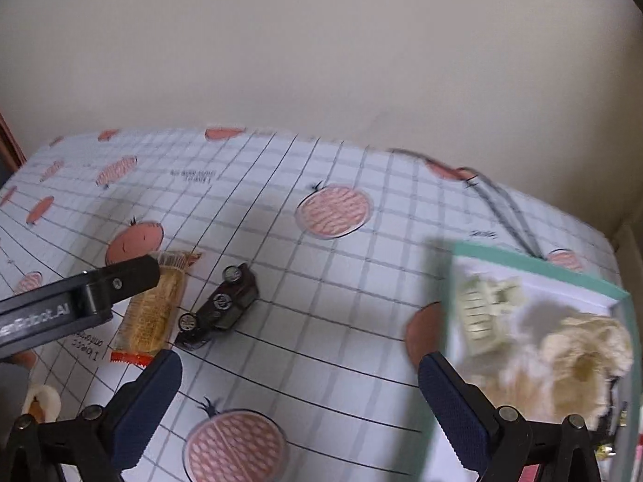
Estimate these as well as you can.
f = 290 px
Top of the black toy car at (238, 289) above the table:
1.3 in
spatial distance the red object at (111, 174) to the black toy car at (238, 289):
12.5 in
